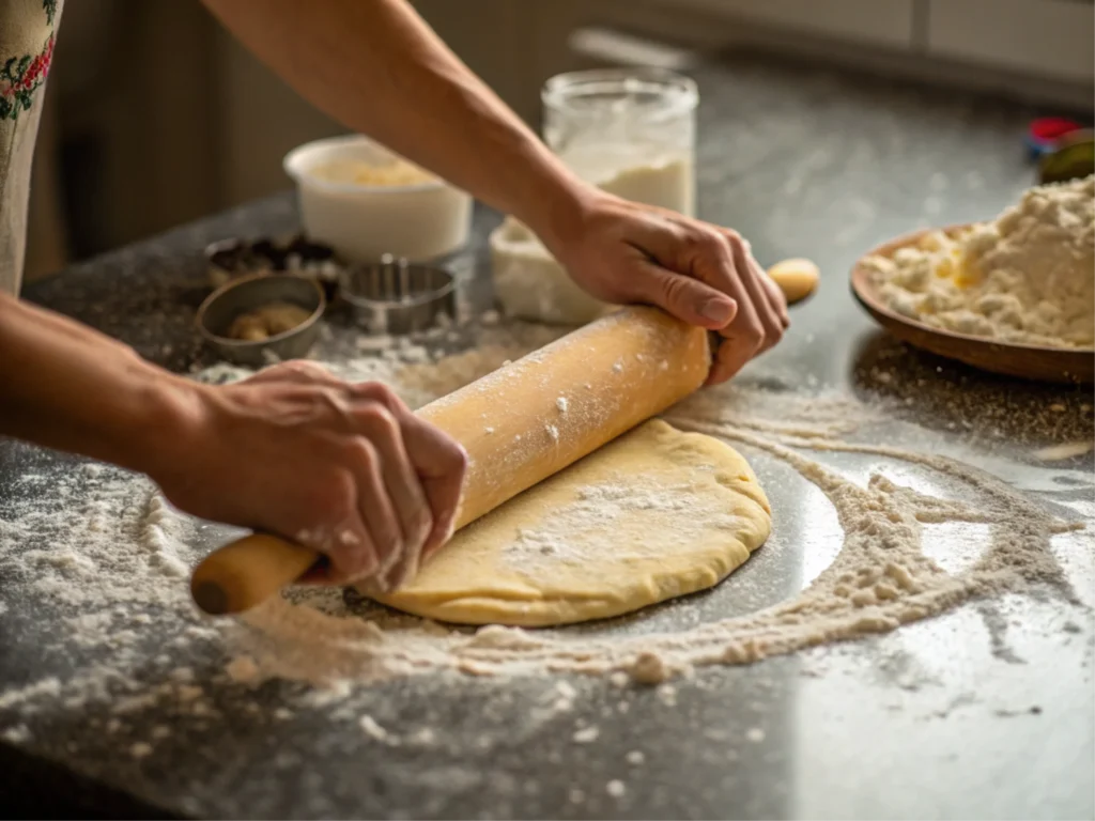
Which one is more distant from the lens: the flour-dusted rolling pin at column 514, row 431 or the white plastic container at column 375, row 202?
the white plastic container

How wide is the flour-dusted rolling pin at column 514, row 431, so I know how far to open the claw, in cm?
~6 cm

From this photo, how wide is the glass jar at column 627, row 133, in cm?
~12 cm

